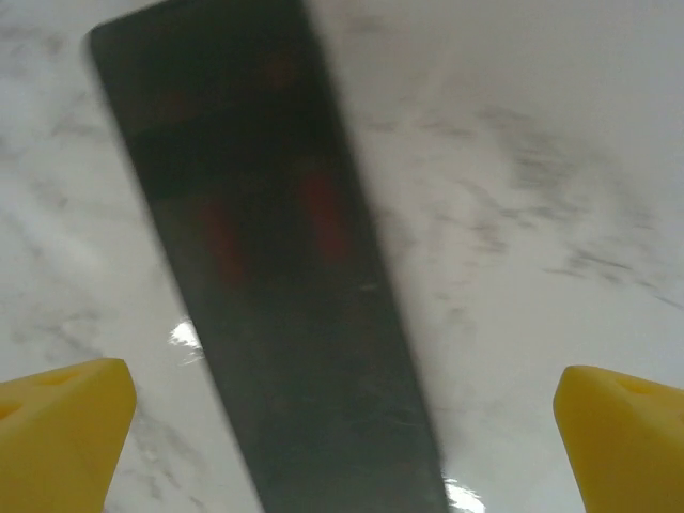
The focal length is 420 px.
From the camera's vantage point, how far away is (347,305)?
14.1cm

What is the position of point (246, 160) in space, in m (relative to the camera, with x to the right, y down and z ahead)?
(-0.030, -0.031, 0.136)

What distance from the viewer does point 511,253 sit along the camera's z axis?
5.94 inches

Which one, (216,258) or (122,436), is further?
(216,258)

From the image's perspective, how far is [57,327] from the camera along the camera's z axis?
169 millimetres

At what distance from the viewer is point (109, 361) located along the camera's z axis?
0.088m

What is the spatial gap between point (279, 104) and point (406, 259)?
0.228ft

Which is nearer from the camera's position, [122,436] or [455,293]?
[122,436]

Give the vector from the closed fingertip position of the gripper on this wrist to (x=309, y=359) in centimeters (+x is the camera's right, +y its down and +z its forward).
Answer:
(-1.1, 0.6, 4.7)

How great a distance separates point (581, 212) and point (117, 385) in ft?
0.498

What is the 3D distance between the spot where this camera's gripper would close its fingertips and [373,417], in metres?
0.056

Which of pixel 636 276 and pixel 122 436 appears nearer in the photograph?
pixel 122 436

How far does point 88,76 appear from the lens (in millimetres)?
148

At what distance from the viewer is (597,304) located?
0.500ft

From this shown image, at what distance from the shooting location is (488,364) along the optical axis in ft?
0.526

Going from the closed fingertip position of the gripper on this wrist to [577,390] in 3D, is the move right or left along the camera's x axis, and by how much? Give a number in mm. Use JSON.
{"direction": "right", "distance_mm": 49}

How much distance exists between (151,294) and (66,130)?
6.8 cm

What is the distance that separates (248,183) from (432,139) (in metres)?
0.065

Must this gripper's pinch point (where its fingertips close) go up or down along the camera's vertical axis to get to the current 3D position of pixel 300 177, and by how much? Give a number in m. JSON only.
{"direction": "up", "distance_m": 0.055}

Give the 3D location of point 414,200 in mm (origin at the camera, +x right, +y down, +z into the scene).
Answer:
(27, -20, 149)

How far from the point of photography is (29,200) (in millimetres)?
159

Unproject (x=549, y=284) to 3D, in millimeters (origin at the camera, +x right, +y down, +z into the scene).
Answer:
(77, 11, 152)

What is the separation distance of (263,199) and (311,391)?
0.222 ft

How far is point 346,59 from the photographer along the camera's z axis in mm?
141

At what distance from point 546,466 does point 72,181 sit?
21.8 cm
